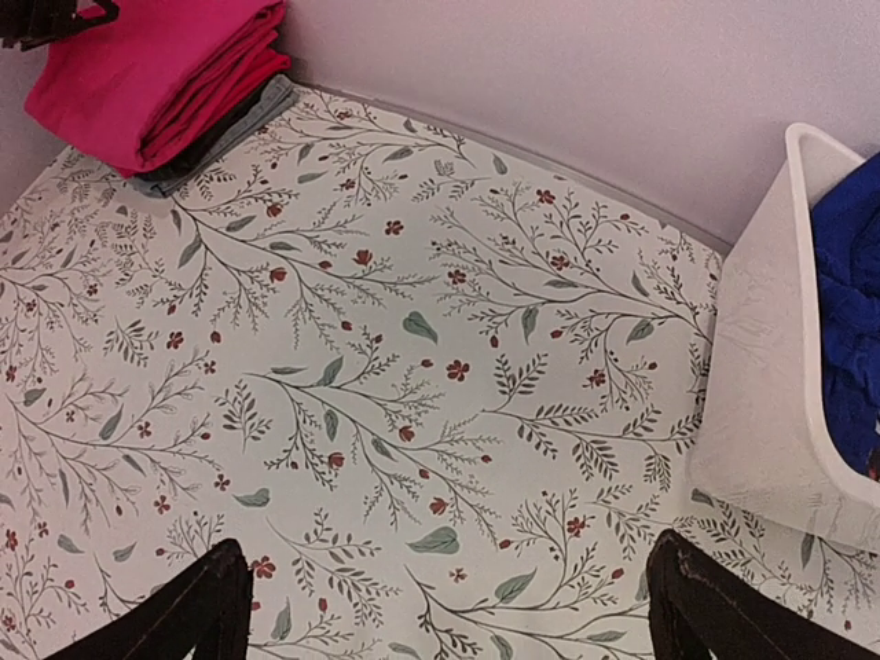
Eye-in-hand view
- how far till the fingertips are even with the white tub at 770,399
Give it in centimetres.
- Ignoring sideways offset, the white tub at 770,399 is ahead of the fingertips along the approach axis by 10.9 centimetres.
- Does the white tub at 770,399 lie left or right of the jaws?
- To bring the tool in line with the white tub at 770,399, nudge it right.
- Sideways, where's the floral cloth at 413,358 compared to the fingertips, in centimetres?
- The off-center distance of the floral cloth at 413,358 from the gripper centerline is 2.2 centimetres left.
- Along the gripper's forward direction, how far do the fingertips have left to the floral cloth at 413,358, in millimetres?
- Only counting the approach direction, the floral cloth at 413,358 is forward of the fingertip plane by 244 millimetres.
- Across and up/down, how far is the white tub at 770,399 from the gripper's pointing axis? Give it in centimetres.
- The alignment correction needed for the white tub at 770,399 in the gripper's own frame is 17.7 centimetres right and 3.7 centimetres down.
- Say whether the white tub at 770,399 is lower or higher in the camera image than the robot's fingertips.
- The white tub at 770,399 is higher in the camera image.
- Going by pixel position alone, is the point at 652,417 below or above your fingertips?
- In the image, the point at 652,417 is above the fingertips.
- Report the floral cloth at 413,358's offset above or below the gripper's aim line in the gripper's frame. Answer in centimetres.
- The gripper's vertical error to the floral cloth at 413,358, expressed in its own frame, is 8.2 centimetres down.
